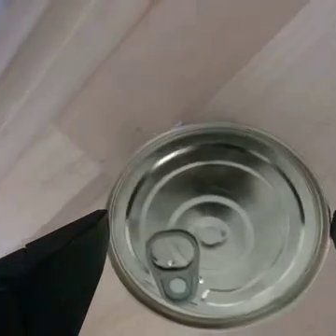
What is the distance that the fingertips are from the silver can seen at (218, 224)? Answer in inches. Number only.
1.2
